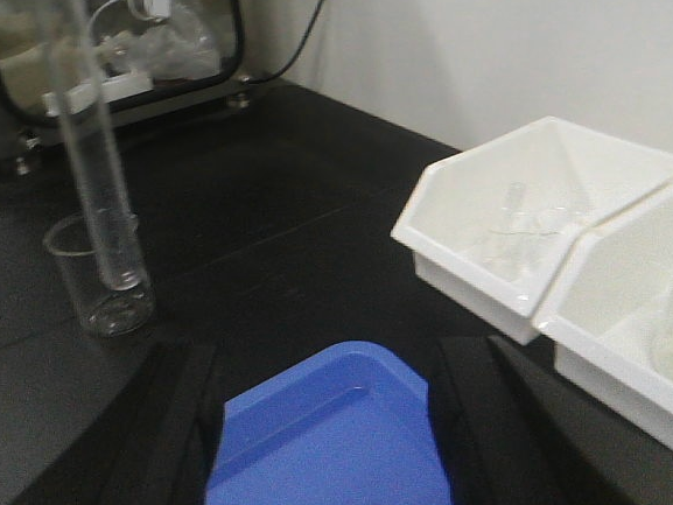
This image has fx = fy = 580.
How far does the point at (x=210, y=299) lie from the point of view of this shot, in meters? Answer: 0.570 meters
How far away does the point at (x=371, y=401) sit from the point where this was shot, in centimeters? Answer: 45.1 centimeters
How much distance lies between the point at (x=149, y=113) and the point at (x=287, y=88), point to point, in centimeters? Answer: 26.1 centimeters
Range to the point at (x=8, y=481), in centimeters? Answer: 41.0 centimeters
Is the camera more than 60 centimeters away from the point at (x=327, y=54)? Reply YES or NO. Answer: YES
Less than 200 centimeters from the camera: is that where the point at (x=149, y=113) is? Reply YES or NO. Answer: YES
